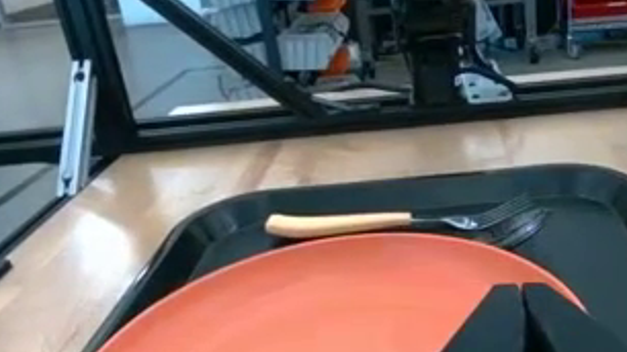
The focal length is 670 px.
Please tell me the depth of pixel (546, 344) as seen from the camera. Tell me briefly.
About 7.8cm.
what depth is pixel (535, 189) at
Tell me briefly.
51.1cm.
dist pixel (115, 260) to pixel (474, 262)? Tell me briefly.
Close to 29.2cm.
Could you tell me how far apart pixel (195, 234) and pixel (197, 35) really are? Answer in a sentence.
My estimate is 30.4cm.
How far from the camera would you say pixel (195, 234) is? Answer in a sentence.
That's 51.9cm.
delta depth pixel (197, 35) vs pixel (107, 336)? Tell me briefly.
Roughly 36.1cm farther from the camera.
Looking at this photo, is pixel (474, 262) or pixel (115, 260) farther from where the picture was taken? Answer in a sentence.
Pixel (115, 260) is the more distant one.
